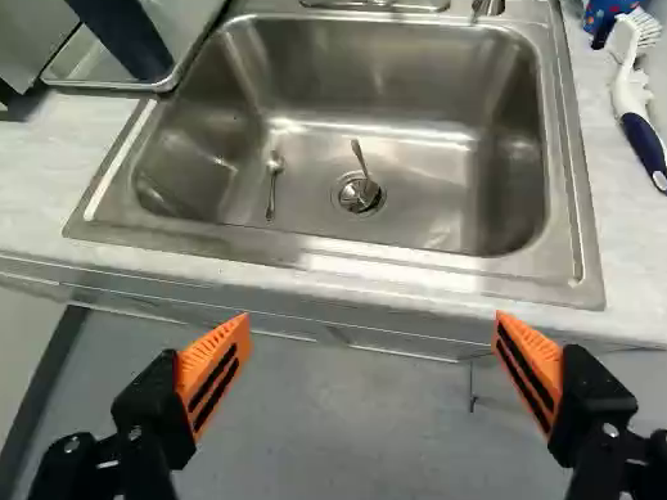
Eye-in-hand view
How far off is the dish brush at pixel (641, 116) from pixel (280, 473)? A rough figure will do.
Around 50in.
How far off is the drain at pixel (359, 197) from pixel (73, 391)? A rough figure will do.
Around 52in.
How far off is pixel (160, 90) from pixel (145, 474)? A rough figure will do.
Around 21in.
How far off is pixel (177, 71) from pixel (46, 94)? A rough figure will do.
Around 9in.
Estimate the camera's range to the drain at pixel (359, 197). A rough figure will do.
Around 25in.
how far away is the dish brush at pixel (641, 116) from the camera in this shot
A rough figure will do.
Around 13in.
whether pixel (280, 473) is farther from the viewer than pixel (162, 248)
Yes.
